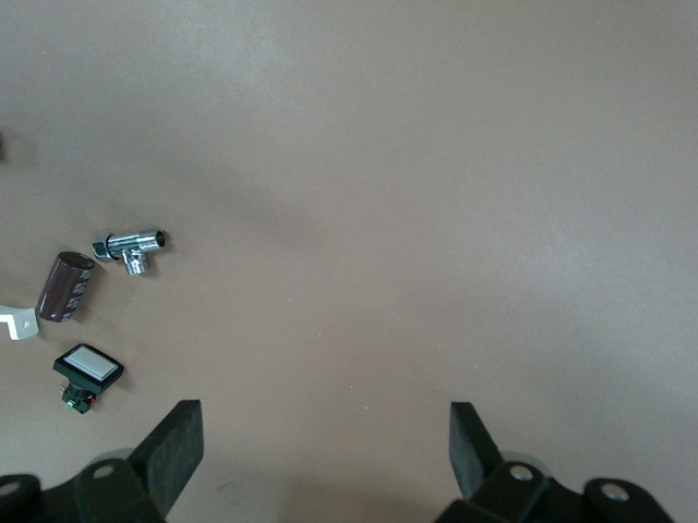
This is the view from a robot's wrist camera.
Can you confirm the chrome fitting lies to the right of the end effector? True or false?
false
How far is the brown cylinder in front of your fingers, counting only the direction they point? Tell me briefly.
Estimated 21.1 cm.
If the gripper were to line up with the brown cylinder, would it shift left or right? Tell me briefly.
For the brown cylinder, it's left.
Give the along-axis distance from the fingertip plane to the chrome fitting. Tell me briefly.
Roughly 21.1 cm ahead of the tips.
